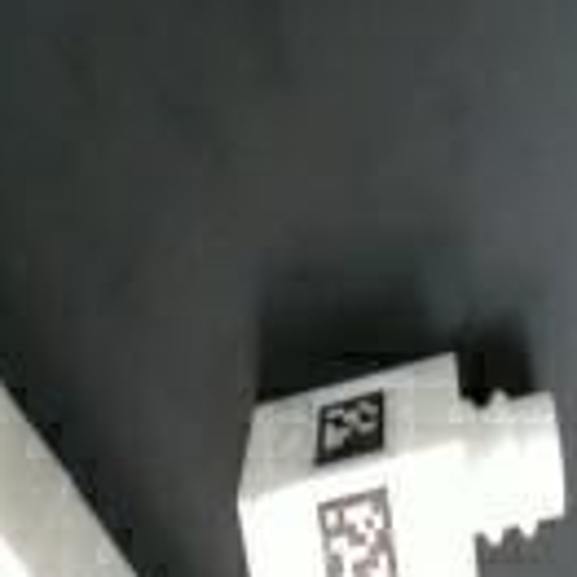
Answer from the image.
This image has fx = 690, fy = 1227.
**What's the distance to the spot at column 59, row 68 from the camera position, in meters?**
0.202

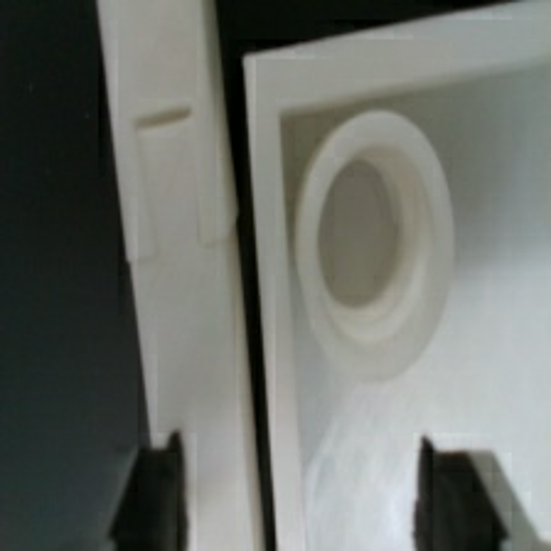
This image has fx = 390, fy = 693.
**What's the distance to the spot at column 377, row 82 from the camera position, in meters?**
0.083

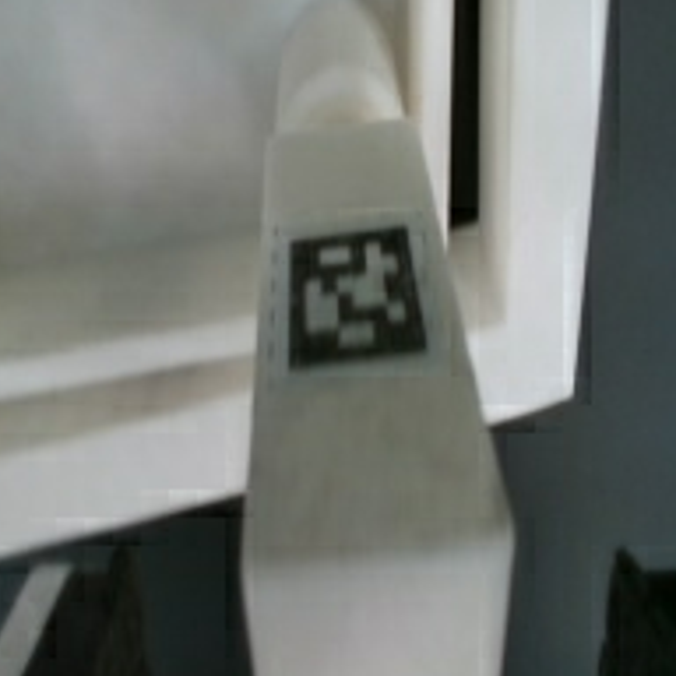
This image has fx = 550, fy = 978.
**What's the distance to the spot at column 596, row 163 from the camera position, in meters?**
0.166

